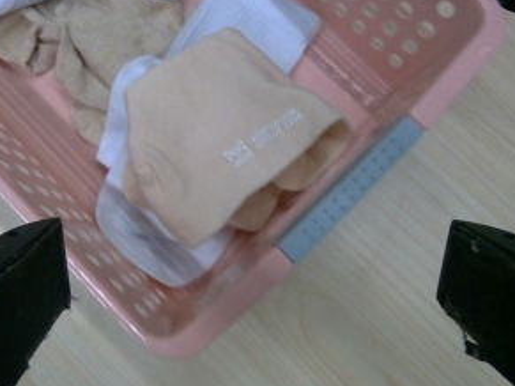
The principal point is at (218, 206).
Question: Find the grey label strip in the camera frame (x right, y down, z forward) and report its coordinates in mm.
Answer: (52, -2, 157)

